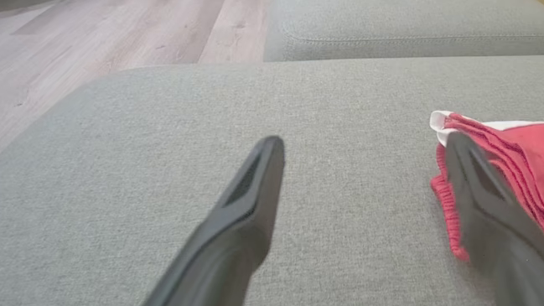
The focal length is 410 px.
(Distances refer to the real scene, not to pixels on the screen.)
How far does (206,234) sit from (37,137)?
405mm

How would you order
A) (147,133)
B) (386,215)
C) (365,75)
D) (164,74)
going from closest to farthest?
(386,215) → (147,133) → (365,75) → (164,74)

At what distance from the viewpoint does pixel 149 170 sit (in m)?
0.35

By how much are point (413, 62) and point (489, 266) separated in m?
0.44

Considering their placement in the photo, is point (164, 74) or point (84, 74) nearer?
point (164, 74)

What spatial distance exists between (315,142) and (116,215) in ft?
0.50

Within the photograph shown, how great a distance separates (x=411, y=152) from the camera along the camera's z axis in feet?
1.04

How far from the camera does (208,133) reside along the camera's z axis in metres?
0.38

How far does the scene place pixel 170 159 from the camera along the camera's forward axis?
0.35 m

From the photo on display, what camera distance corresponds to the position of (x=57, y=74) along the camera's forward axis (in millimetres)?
1377

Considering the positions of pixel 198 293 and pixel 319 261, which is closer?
pixel 198 293

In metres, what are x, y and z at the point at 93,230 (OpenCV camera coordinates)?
(-0.115, 0.050, 0.305)

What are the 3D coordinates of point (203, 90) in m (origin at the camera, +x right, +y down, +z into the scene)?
(-0.070, -0.066, 0.453)

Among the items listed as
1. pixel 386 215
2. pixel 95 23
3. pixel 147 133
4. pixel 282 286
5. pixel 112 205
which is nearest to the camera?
pixel 282 286

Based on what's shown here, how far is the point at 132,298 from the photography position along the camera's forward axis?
25.8 centimetres

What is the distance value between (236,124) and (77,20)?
163.0 cm

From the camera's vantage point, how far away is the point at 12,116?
47.02 inches

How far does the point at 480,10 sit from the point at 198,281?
2.430ft

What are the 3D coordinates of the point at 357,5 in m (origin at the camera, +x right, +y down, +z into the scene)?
(0.147, -0.259, 0.687)

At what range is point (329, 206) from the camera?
0.29 metres

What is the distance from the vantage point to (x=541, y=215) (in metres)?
0.17

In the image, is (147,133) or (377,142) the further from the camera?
(147,133)

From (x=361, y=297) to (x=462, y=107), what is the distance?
0.21 meters
